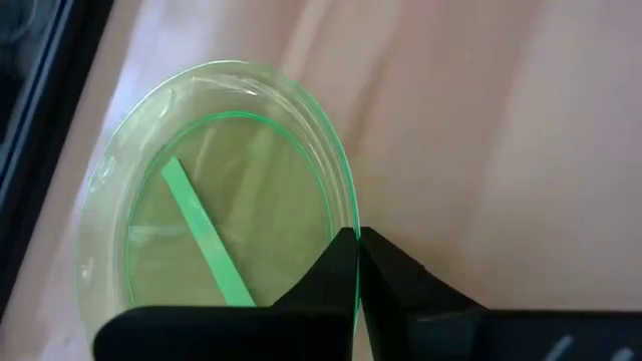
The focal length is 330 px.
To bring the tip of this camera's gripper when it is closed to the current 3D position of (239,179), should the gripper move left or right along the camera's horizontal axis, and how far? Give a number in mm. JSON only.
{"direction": "left", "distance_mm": 48}

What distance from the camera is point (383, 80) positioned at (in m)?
0.13

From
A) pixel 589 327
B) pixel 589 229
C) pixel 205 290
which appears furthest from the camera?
pixel 205 290

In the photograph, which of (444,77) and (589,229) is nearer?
(589,229)

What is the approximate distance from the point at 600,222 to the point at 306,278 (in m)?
0.09

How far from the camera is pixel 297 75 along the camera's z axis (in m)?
0.15

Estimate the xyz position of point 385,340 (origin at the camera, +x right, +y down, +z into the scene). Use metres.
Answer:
(0.014, 0.035, 0.072)

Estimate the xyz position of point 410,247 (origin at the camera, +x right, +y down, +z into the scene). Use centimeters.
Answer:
(3.1, 2.3, 11.6)

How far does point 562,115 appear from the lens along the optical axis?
10.3 centimetres

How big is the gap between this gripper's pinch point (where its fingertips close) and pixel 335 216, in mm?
19

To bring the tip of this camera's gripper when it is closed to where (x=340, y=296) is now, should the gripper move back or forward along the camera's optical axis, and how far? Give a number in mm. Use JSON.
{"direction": "back", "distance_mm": 48}

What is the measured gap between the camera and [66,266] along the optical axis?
0.634ft

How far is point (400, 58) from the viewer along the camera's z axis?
12.7cm

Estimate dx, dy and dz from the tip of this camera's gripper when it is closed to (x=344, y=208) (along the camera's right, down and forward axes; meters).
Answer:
(-0.002, -0.010, 0.016)

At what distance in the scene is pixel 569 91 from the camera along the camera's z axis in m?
0.10

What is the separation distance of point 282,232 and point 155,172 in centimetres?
8.3

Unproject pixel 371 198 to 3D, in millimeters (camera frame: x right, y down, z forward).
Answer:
(18, 5, 124)

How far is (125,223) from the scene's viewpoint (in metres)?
0.17

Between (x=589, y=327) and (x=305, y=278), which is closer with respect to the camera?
(x=589, y=327)

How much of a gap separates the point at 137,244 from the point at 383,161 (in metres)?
0.13

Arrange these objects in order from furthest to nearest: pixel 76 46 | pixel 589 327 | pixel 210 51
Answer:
pixel 76 46 > pixel 210 51 > pixel 589 327

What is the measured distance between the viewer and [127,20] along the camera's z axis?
204 millimetres

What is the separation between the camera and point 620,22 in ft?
0.33

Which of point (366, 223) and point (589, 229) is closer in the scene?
point (589, 229)

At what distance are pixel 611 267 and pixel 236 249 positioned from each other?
0.428 ft

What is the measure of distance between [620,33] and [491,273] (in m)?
0.08

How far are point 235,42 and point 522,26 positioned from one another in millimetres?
127
